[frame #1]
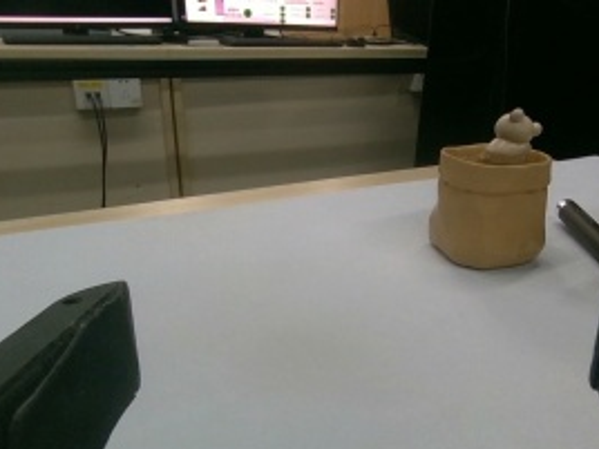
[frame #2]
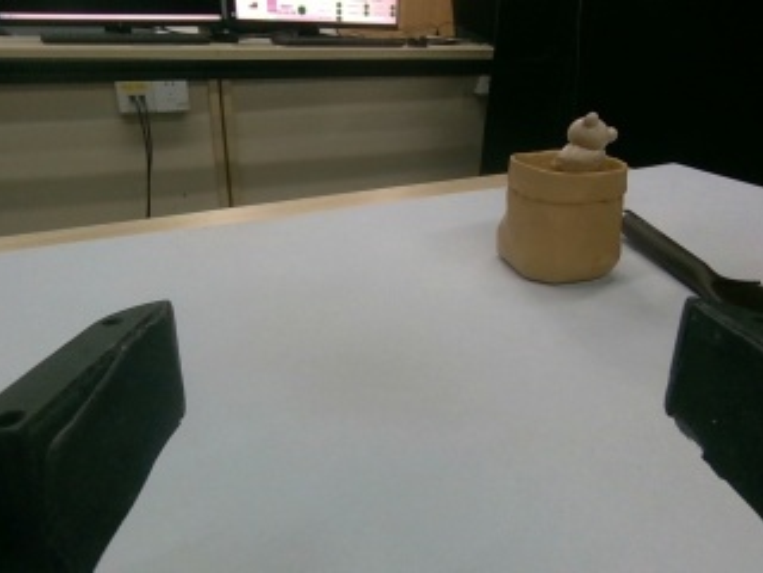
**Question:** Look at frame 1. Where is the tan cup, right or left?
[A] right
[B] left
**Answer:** A

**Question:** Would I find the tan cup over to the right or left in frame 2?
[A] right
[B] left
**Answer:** A

